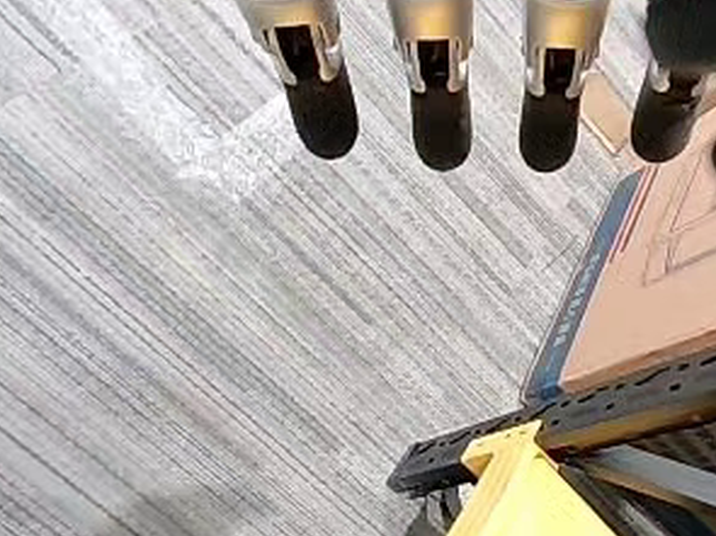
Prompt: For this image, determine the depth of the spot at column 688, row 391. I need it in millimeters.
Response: approximately 397 mm

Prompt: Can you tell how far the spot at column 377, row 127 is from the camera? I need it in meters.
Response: approximately 0.802 m

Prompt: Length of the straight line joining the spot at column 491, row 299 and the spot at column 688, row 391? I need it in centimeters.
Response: approximately 40.1 cm

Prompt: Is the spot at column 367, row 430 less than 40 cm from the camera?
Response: nope

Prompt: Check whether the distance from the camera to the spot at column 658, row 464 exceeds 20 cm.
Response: yep

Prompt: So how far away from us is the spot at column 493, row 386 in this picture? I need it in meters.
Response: approximately 0.752 m

